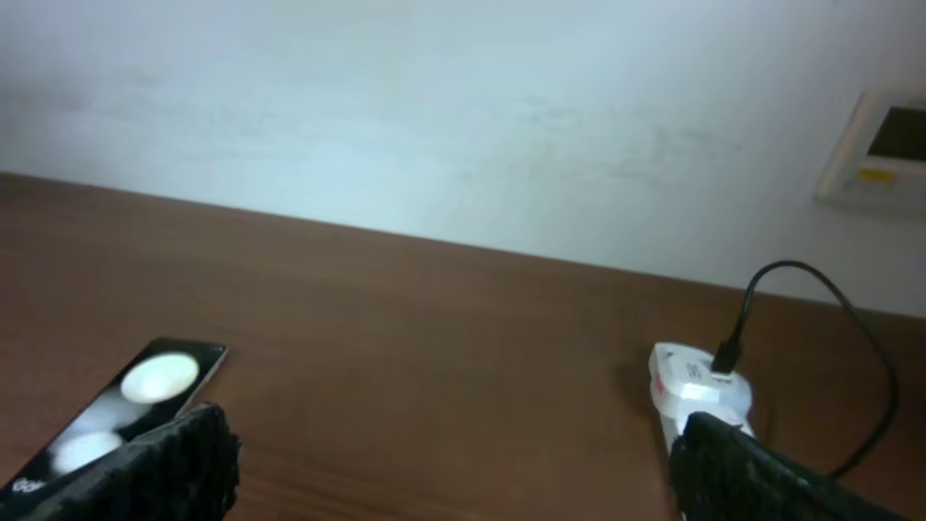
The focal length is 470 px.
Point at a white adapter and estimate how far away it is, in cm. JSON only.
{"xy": [689, 390], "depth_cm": 36.3}
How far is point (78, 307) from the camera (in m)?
0.469
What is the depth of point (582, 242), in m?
0.638
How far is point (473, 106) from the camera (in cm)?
57.8
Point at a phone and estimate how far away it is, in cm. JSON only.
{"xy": [146, 395], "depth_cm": 37.1}
